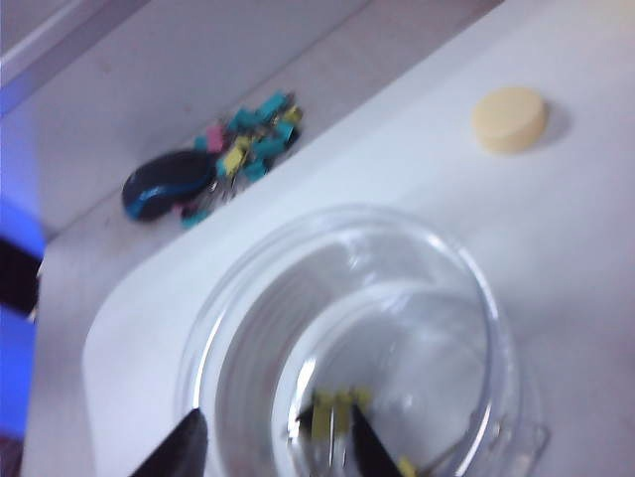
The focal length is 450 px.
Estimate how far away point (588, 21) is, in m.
0.236
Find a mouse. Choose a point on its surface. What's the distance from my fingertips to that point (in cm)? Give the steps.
Where the fingertips would meet: at (281, 412), depth ≈ 9.6 cm
Mouse: at (169, 181), depth ≈ 41.5 cm
Forward = object depth - fingertip depth = 41.5 - 9.6 = 31.9 cm
Right of the fingertips ≈ -13.2 cm
Down from the fingertips ≈ -8.8 cm
Total distance = √(forward² + right² + down²) = √(31.9² + (-13.2)² + (-8.8)²) = 35.6 cm
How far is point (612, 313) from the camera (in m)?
0.156
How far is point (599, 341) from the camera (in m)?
0.153
